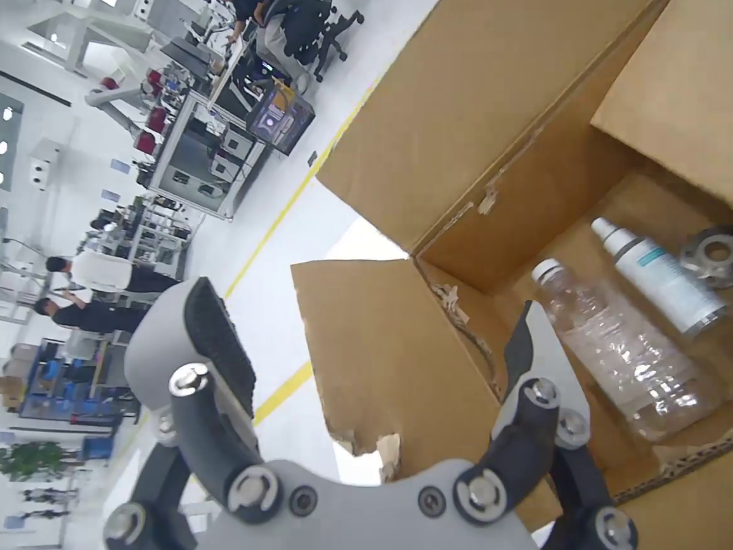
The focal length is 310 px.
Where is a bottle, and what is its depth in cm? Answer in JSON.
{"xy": [679, 295], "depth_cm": 24.2}
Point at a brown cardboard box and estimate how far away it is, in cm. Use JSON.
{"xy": [550, 27], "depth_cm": 21.8}
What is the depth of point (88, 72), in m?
4.32
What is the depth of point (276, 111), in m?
2.57
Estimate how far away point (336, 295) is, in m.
0.25
